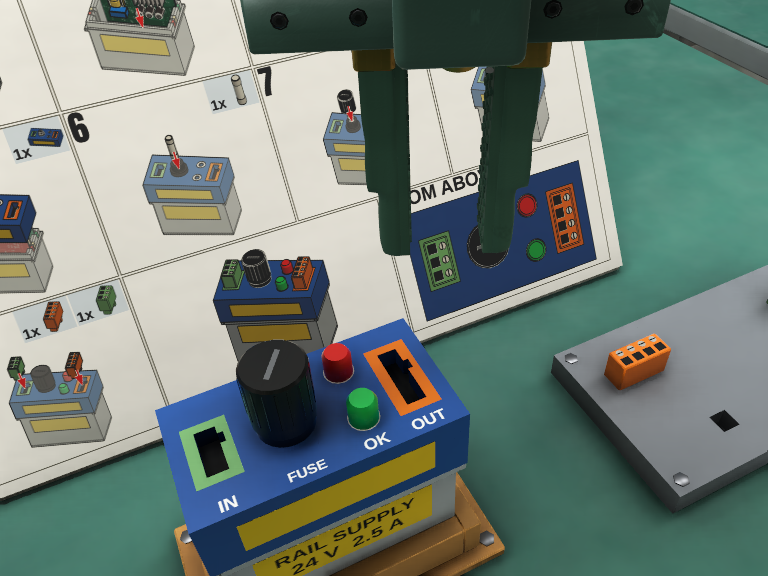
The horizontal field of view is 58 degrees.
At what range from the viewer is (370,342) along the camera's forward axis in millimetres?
298

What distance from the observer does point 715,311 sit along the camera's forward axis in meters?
0.43

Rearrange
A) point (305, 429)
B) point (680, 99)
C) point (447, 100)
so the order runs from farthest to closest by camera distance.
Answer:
point (680, 99)
point (447, 100)
point (305, 429)

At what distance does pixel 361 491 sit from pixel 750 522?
0.21 m

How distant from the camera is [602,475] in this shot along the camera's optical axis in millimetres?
366

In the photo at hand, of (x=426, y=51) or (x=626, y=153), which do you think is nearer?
(x=426, y=51)

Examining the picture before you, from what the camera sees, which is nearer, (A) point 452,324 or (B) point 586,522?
(B) point 586,522

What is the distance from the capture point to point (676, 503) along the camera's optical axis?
34.2 cm

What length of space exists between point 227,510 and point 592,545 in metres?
0.19

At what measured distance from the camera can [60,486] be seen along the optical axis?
378 millimetres

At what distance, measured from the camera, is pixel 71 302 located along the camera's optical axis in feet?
1.20

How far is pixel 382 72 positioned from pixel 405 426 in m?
0.13

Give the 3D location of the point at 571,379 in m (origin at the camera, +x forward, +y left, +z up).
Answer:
(0.398, -0.108, -0.053)

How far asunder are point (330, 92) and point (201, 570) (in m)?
0.26

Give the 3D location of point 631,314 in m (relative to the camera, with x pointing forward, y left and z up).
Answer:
(0.451, -0.161, -0.017)

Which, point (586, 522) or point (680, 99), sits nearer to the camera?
point (586, 522)

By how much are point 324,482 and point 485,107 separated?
144 millimetres

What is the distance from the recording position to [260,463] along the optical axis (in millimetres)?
256

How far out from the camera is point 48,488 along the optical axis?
1.239 ft

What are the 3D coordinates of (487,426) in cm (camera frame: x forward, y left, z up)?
(39.2, -5.9, -7.9)

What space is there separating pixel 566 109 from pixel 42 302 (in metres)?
0.33

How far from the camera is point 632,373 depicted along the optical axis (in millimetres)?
379

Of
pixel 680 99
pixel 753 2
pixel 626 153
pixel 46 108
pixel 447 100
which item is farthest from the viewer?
pixel 753 2
